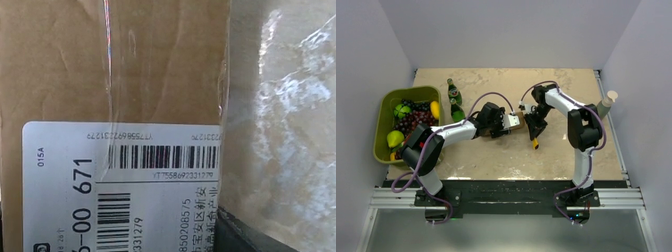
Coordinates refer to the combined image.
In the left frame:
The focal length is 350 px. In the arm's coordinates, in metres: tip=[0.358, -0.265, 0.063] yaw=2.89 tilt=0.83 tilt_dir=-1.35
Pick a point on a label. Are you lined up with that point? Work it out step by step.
Label: pixel (116, 228)
Where the gripper would land if lowered straight down: (111, 207)
Offset right in the image ≈ 0.018 m
Offset up in the image ≈ 0.004 m
Image right, in the arm's axes = (cos(yaw), sin(yaw)) = (cos(2.89), sin(2.89)) = (-0.969, 0.249)
Image up, in the arm's axes = (-sin(yaw), cos(yaw)) = (-0.249, -0.969)
Move = offset right × image right + offset up × image up = 0.018 × (-0.969, 0.249) + 0.004 × (-0.249, -0.969) = (-0.018, 0.001) m
New position = tip + move = (0.358, -0.265) + (-0.018, 0.001) = (0.340, -0.264) m
Length of the move = √((-0.018)² + 0.001²) = 0.018 m
Lined up (within 0.02 m)? 0.018 < 0.02, so yes
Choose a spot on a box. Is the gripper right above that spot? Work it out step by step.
Box: pixel (107, 49)
Where the gripper would land if lowered straight down: (111, 207)
Offset right in the image ≈ 0.015 m
Offset up in the image ≈ 0.060 m
Image right, in the arm's axes = (cos(yaw), sin(yaw)) = (cos(2.89), sin(2.89)) = (-0.969, 0.249)
Image up, in the arm's axes = (-sin(yaw), cos(yaw)) = (-0.249, -0.969)
Move = offset right × image right + offset up × image up = 0.015 × (-0.969, 0.249) + 0.060 × (-0.249, -0.969) = (-0.029, -0.054) m
New position = tip + move = (0.358, -0.265) + (-0.029, -0.054) = (0.329, -0.319) m
Length of the move = √((-0.029)² + (-0.054)²) = 0.061 m
Lined up (within 0.02 m)? 0.061 ≥ 0.02, so no
